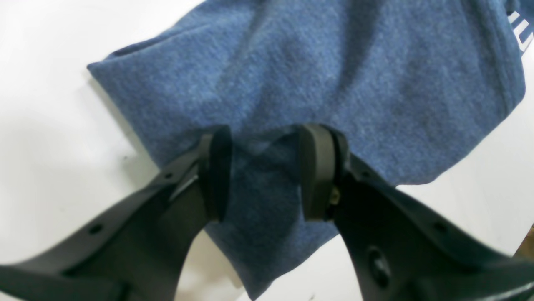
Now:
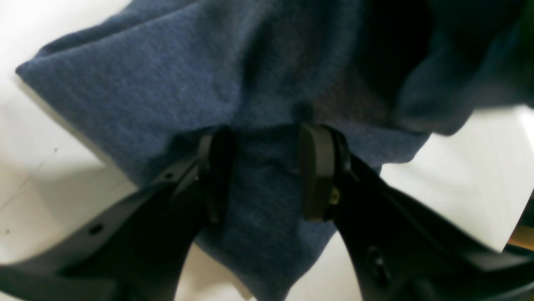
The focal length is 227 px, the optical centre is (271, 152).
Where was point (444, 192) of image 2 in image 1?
[495, 131]
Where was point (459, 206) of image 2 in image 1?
[513, 145]
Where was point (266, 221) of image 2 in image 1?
moved
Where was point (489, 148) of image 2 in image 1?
out of view
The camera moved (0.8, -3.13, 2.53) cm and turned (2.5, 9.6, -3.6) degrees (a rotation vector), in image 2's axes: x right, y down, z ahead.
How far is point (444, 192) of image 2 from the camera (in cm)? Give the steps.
Same point in image 1: (495, 131)
Lens distortion: small
Corrected for the turn = (495, 131) rotated by (-2.5, -9.6, 3.6) degrees = (430, 154)
Shift in y = 154 - 192 = -38 px
Pixels from centre = 154 - 152 = 2 px
Depth = (focal length * move down - pixels from centre * move ahead) / shift = (227 * (-3.13) - 2 * 2.53) / (-38) = (-710.51 - 5.06) / (-38) = -715.57 / (-38) = 18.8 cm
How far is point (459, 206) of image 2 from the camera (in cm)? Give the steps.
Same point in image 1: (513, 145)
Lens distortion: small
Corrected for the turn = (513, 145) rotated by (-2.5, -9.6, 3.6) degrees = (443, 167)
Shift in y = 167 - 206 = -39 px
Pixels from centre = 167 - 152 = 15 px
Depth = (focal length * move down - pixels from centre * move ahead) / shift = (227 * (-3.13) - 15 * 2.53) / (-39) = (-710.51 - 37.95) / (-39) = -748.46 / (-39) = 19.2 cm
